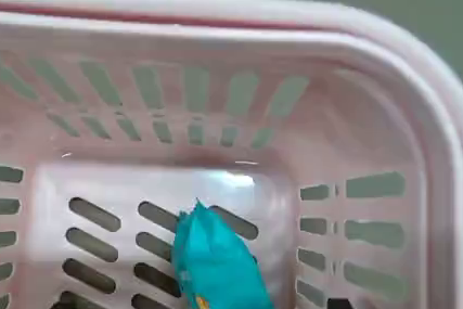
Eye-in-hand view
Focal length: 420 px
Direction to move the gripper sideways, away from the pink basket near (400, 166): left.
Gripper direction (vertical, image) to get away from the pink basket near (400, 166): down.
